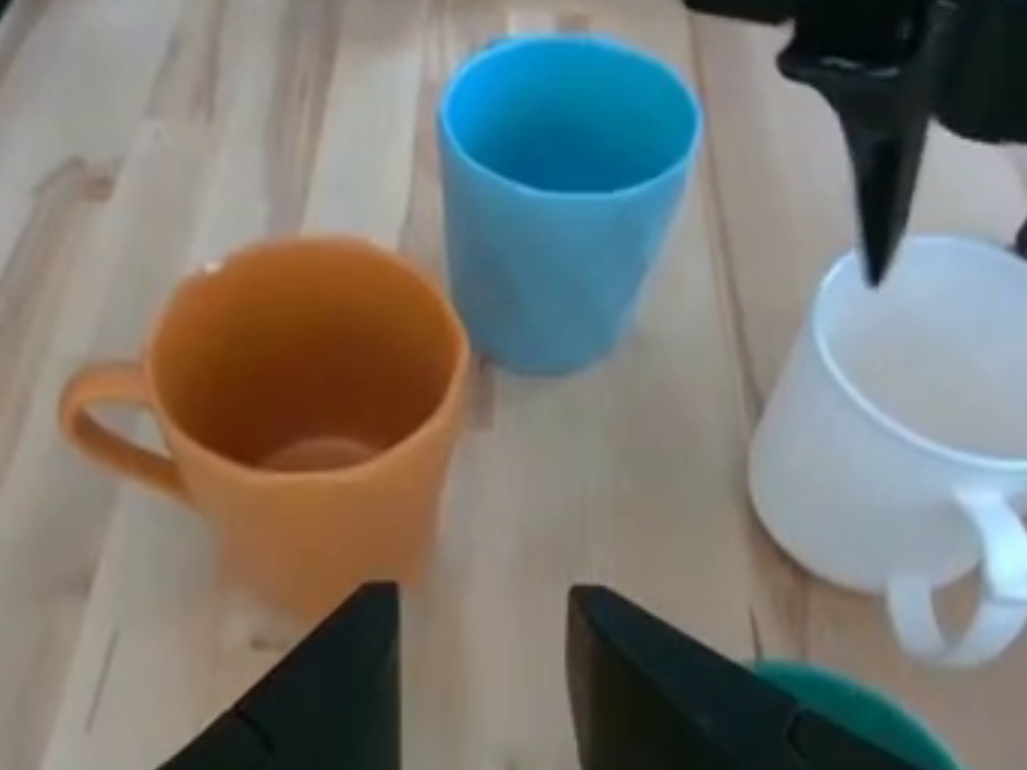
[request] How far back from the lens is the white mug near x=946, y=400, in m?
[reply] Depth: 0.31 m.
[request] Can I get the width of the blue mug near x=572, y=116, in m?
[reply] Around 0.08 m across.
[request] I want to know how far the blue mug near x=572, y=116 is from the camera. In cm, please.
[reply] About 36 cm from the camera.
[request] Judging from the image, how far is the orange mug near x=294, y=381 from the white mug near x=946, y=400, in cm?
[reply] About 21 cm apart.
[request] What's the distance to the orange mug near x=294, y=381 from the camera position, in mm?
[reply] 315 mm.
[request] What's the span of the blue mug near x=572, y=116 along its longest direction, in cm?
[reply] About 12 cm, I think.
